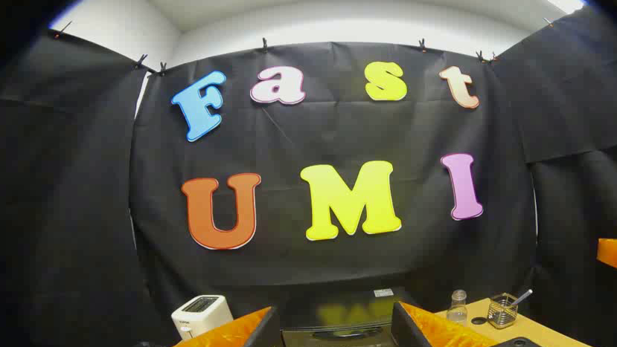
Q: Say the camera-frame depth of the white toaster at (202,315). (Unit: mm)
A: ~456 mm
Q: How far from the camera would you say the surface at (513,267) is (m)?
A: ~0.626 m
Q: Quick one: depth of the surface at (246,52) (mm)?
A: ~943 mm
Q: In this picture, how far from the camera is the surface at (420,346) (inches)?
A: ~2.7 in
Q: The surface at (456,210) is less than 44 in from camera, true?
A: yes
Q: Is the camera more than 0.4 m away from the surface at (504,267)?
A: yes
